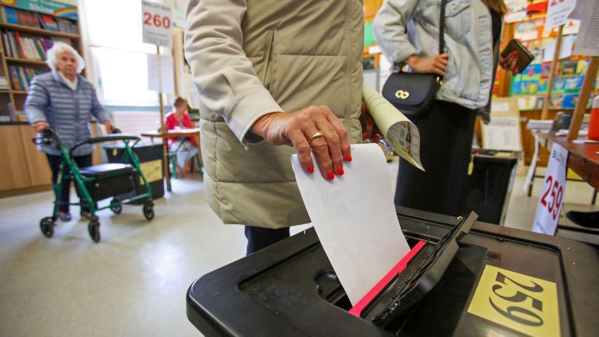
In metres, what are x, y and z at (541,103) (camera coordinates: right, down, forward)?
(2.97, -0.80, 3.63)

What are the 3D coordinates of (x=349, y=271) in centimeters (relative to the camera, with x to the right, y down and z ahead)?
(6, 12, 35)

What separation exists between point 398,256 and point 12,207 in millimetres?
3557

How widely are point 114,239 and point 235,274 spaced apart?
79.1 inches

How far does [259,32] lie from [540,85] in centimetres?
436

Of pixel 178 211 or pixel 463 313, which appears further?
pixel 178 211

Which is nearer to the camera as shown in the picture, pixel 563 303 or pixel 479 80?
pixel 563 303

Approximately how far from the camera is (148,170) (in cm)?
278

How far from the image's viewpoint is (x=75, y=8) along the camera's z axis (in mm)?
3609

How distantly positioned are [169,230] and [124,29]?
354 cm

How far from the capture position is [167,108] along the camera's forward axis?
4863 millimetres

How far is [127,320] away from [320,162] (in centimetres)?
127

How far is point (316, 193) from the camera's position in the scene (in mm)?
344

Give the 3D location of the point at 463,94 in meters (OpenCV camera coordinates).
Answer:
(0.55, -0.25, 0.99)

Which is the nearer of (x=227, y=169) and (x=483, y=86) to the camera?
(x=227, y=169)

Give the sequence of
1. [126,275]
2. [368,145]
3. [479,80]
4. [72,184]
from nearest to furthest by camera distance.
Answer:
1. [368,145]
2. [479,80]
3. [126,275]
4. [72,184]

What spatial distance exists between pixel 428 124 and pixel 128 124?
4338 millimetres

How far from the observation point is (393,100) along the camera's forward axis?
101cm

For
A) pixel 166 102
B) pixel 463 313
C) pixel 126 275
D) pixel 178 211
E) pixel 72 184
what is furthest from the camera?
pixel 166 102

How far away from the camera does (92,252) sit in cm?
180

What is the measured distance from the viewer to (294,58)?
1.82ft

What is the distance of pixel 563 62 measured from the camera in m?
3.47

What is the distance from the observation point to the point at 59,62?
85.7 inches
